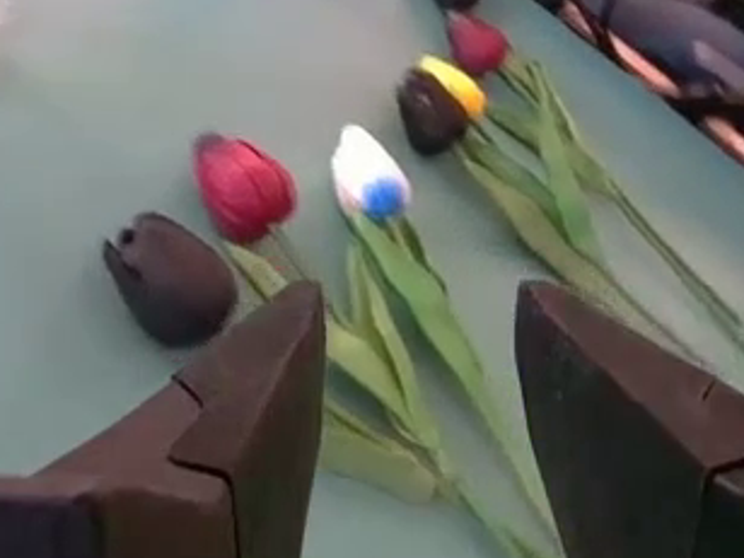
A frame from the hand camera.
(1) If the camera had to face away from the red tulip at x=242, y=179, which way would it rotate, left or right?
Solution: right
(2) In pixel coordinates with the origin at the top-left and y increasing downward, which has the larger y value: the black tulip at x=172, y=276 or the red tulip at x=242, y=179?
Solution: the black tulip
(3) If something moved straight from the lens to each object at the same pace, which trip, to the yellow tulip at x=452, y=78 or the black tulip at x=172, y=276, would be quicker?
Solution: the black tulip
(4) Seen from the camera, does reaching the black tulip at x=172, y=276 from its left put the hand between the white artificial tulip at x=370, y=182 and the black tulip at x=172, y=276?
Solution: no
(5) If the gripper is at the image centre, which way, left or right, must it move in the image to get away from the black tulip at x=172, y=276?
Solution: right
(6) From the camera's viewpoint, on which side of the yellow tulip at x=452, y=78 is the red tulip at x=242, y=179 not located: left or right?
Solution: right
